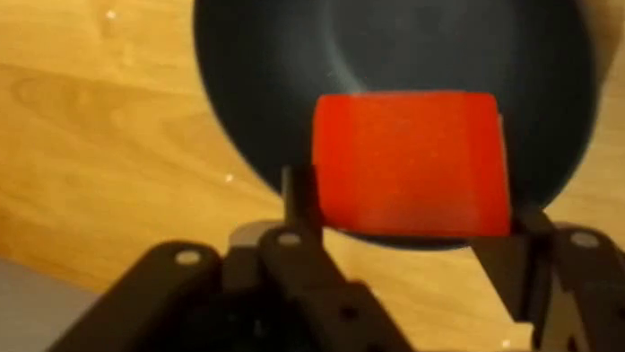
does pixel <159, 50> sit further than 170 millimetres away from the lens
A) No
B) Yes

B) Yes

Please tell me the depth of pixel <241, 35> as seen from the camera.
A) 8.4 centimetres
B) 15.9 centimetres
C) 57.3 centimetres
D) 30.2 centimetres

D) 30.2 centimetres

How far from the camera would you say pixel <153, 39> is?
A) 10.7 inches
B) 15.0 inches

B) 15.0 inches

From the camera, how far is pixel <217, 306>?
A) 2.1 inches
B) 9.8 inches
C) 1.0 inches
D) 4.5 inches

D) 4.5 inches

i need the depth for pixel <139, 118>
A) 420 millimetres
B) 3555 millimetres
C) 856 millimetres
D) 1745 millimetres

A) 420 millimetres

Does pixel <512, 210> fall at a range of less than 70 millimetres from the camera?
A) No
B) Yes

A) No

